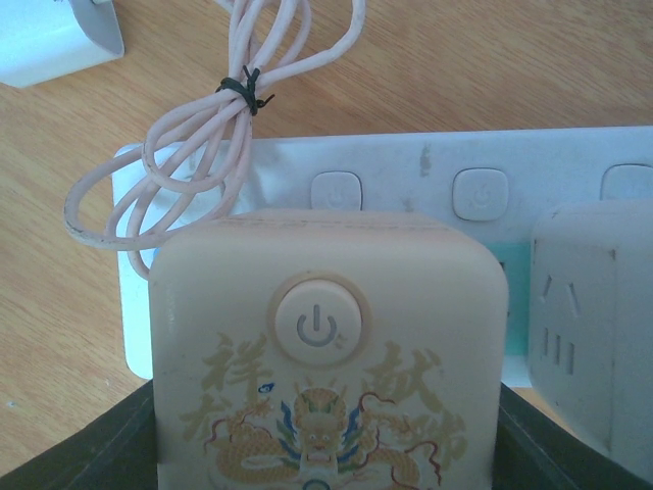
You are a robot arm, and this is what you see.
Okay, the point at (178, 138) versus the point at (203, 32): which one's closer to the camera?
[a] the point at (178, 138)
[b] the point at (203, 32)
a

Of the point at (115, 312) and the point at (417, 187), which sits deeper in the scene?
[a] the point at (417, 187)
[b] the point at (115, 312)
b

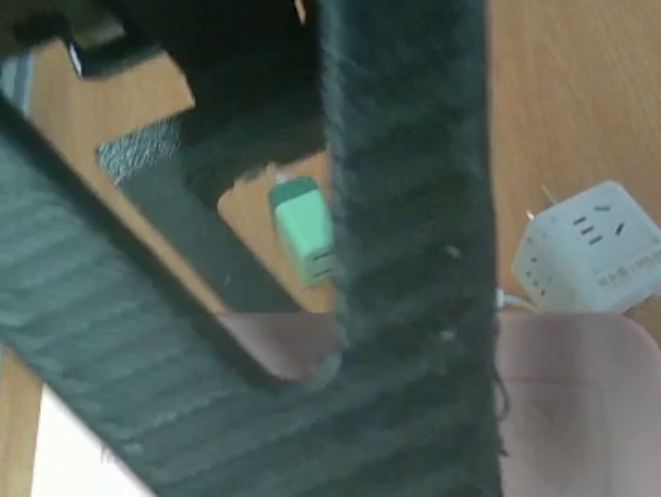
Okay, the point at (523, 433) versus the point at (153, 196): which one's closer to the camera?
[a] the point at (153, 196)
[b] the point at (523, 433)
b

Of the point at (258, 120) and the point at (102, 488), which sits deeper in the scene?
[a] the point at (258, 120)
[b] the point at (102, 488)
a

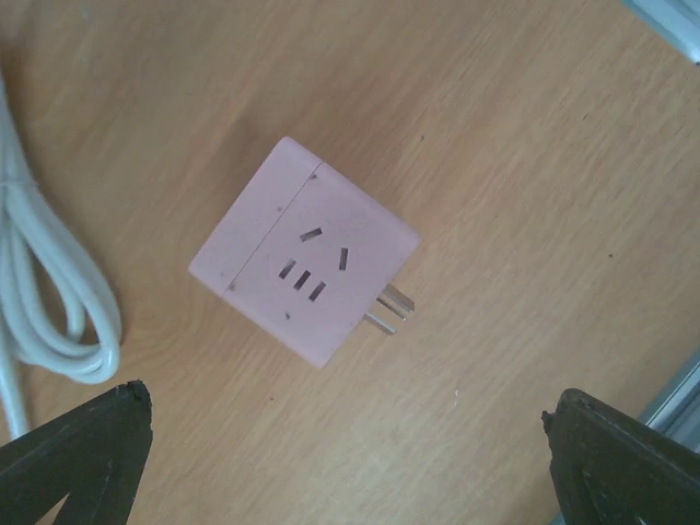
Okay, the point at (338, 60) versus the point at (230, 218): which one's closer to the camera?
[a] the point at (338, 60)
[b] the point at (230, 218)
b

Of the point at (143, 439) and the point at (436, 258), which sits deeper in the scene?
[a] the point at (143, 439)
[b] the point at (436, 258)
b

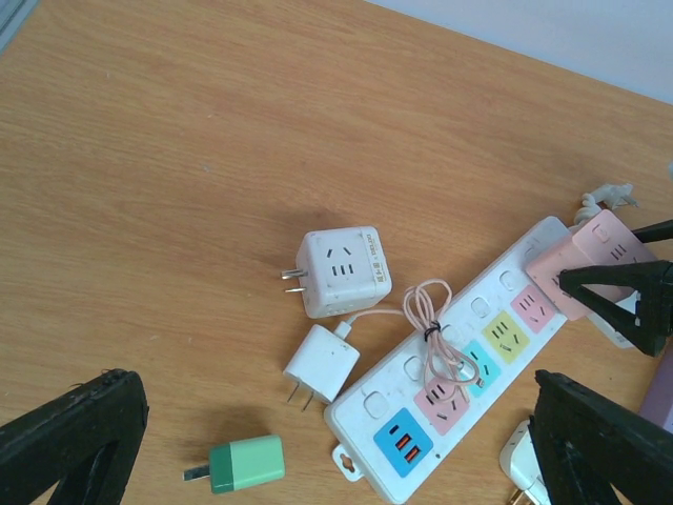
Okay, the point at (349, 403) versus the point at (365, 177): which one's closer to the camera?
[a] the point at (349, 403)
[b] the point at (365, 177)
a

Of the point at (353, 350) and the point at (281, 251), which sits deeper in the scene?
[a] the point at (353, 350)
[b] the point at (281, 251)
b

